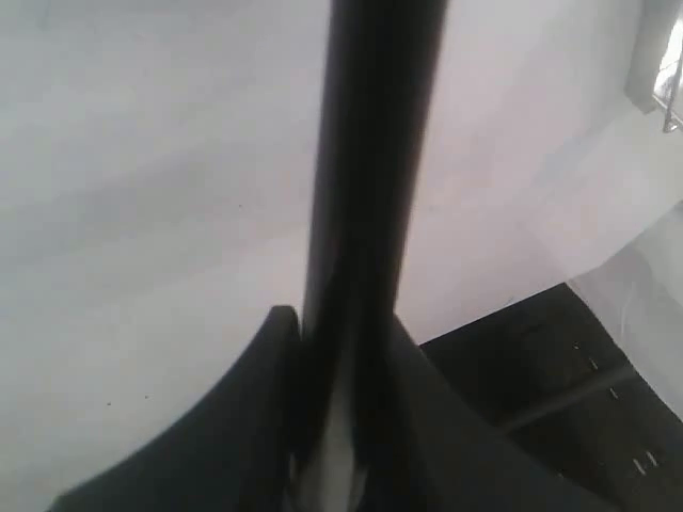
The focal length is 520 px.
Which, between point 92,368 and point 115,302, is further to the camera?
point 92,368

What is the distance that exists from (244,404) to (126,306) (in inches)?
5.34

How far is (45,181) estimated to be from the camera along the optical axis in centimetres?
13.2

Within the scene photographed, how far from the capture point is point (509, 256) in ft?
1.326

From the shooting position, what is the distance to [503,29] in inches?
6.46

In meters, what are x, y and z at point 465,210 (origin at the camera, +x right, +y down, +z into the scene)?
(0.066, -0.013, 0.278)

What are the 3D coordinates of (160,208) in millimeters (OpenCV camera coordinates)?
(-54, -8, 160)

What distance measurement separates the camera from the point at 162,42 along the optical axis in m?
0.115

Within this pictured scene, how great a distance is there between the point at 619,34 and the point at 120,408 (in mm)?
289

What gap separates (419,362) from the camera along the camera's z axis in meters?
0.095

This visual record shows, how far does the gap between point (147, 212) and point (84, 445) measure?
21.4 cm

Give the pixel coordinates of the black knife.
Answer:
[369,159]

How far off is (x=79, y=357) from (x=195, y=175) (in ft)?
0.362

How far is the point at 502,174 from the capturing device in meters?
0.260

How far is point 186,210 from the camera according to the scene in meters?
0.166

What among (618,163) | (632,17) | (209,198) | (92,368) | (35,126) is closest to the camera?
(35,126)

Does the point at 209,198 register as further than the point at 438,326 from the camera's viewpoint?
No

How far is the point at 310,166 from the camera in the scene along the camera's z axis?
17.6 centimetres
